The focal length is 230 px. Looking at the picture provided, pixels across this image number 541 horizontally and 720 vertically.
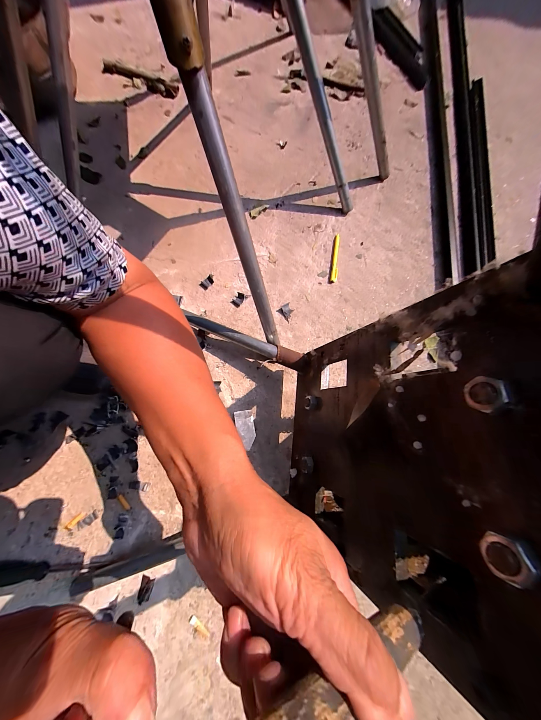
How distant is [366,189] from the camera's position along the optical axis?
587mm

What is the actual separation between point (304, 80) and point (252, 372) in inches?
32.21

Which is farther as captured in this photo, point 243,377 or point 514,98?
point 514,98

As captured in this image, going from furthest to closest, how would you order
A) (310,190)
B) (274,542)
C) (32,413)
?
1. (310,190)
2. (32,413)
3. (274,542)

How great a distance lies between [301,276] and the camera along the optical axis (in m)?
0.533

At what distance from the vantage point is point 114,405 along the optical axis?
1.445 ft

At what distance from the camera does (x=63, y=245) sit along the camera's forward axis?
5.91 inches

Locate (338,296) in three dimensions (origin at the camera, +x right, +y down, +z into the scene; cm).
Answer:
(15.2, -14.4, 52.2)

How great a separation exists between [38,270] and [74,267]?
0.021m

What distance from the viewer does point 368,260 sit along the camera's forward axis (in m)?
0.546

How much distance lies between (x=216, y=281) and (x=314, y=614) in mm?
525

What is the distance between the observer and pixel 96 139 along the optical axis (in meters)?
0.567

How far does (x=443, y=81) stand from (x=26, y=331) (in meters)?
1.140

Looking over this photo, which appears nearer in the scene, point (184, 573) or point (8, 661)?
point (8, 661)

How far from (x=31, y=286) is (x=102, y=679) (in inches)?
8.60

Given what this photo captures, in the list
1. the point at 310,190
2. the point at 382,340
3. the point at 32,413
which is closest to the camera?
the point at 382,340

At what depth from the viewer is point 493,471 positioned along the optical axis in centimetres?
14.7

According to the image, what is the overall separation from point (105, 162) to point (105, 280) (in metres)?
0.631

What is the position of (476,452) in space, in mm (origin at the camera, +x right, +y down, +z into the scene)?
(138, 63, 156)

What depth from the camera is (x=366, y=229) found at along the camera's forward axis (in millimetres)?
564

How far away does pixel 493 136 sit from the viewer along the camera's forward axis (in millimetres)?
636

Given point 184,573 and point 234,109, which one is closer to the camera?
point 184,573

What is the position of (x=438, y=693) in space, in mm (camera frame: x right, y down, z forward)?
(258, 514, 357)
